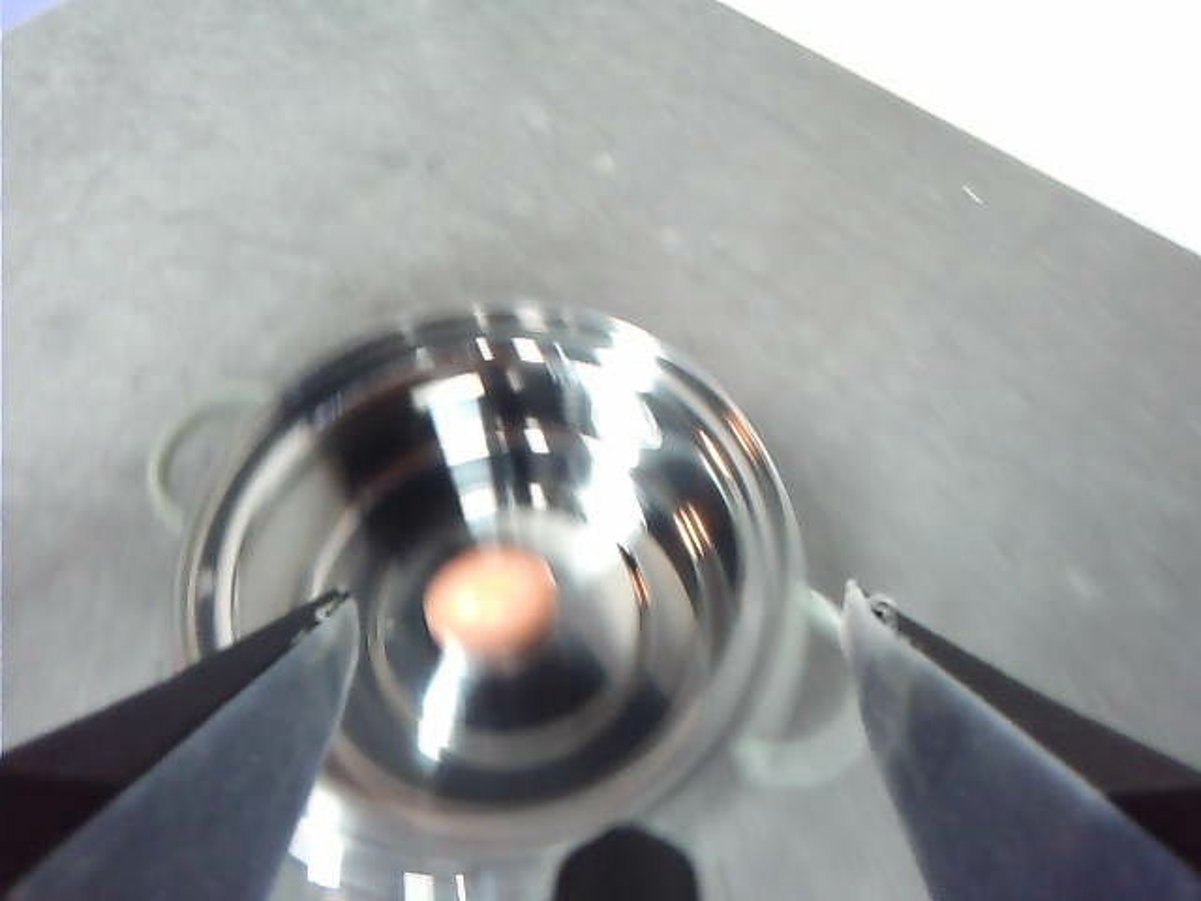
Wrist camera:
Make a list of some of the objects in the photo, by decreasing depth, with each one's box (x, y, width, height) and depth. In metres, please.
- shiny metal pot: [182, 308, 631, 591]; 0.400 m
- orange round object: [424, 546, 133, 113]; 0.355 m

